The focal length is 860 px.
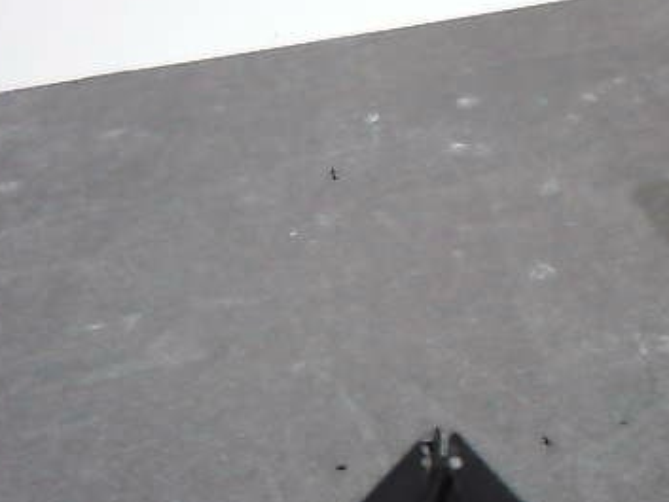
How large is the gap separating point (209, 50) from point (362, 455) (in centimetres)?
52.0

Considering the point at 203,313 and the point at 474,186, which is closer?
the point at 203,313

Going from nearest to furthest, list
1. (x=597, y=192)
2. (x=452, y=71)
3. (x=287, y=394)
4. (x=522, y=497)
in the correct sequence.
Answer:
(x=522, y=497) < (x=287, y=394) < (x=597, y=192) < (x=452, y=71)

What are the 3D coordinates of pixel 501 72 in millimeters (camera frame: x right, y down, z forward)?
(121, -129, 620)

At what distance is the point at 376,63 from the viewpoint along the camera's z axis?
68.2cm

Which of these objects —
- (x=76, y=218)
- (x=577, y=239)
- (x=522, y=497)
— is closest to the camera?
(x=522, y=497)

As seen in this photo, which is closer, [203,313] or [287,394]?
[287,394]

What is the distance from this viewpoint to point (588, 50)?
0.628 meters

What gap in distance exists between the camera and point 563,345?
0.337 meters

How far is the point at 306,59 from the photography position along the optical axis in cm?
72.0

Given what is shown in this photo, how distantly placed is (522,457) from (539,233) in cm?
15.5

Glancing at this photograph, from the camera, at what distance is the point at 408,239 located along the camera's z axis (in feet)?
1.430

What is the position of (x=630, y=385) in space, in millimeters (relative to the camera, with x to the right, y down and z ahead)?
(110, 50, 309)

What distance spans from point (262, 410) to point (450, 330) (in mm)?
85

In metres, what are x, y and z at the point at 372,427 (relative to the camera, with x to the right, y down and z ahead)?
(0.014, 0.066, 0.319)

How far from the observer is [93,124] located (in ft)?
2.194

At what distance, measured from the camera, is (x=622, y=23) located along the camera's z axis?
2.180ft

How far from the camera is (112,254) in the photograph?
481mm

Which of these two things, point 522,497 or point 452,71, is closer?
point 522,497

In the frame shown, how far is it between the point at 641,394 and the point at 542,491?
59 millimetres

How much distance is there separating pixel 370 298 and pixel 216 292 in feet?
0.258

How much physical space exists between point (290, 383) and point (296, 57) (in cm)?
43.4

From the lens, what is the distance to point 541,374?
1.067 ft
